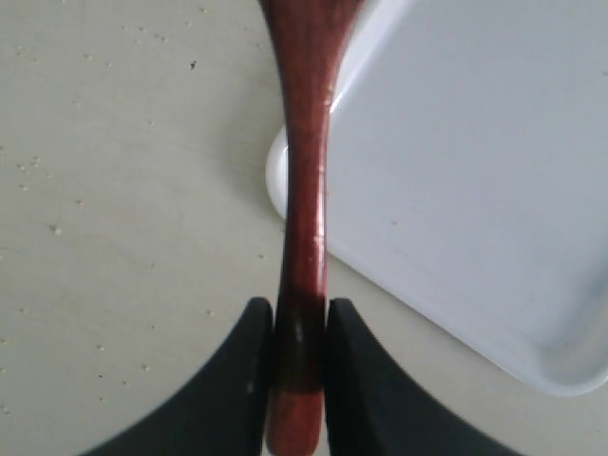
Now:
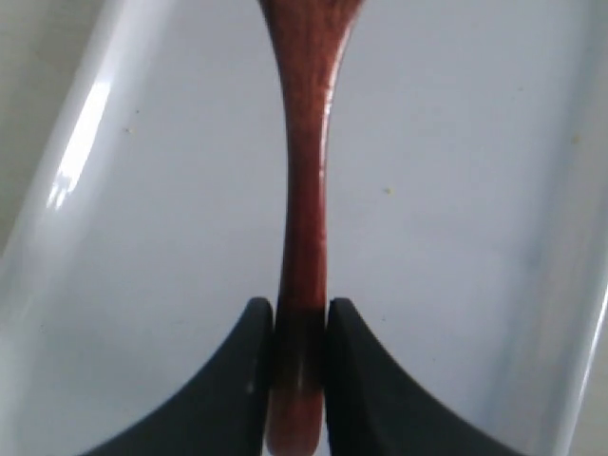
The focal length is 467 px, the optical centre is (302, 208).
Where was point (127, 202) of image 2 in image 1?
[416, 34]
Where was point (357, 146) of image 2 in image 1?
[592, 37]
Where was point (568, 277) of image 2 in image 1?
out of view
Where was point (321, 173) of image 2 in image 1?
moved
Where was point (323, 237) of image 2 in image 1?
moved
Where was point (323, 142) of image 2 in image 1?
moved
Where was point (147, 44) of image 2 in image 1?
out of view
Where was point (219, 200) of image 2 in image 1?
[481, 50]
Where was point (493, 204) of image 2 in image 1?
out of view
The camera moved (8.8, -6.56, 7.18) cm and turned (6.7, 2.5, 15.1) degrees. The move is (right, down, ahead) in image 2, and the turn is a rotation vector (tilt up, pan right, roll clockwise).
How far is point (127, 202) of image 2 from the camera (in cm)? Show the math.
In image 1: (416, 34)
Lens distortion: small
Corrected for the turn = (416, 34) rotated by (-6.7, -2.5, -15.1) degrees = (351, 75)
Disparity in x = 351 - 127 = 224 px
Pixels from centre = 351 - 302 = 49 px
Depth = (focal length × move right - pixels from centre × move ahead) / disparity = (467 × 8.8 - 49 × 7.18) / 224 = (4109.6 - 351.82) / 224 = 3757.78 / 224 = 16.8 cm
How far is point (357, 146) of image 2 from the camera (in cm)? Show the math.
In image 1: (592, 37)
Lens distortion: small
Corrected for the turn = (592, 37) rotated by (-6.7, -2.5, -15.1) degrees = (510, 38)
Disparity in x = 510 - 357 = 153 px
Pixels from centre = 510 - 302 = 208 px
Depth = (focal length × move right - pixels from centre × move ahead) / disparity = (467 × 8.8 - 208 × 7.18) / 153 = (4109.6 - 1493.44) / 153 = 2616.16 / 153 = 17.1 cm
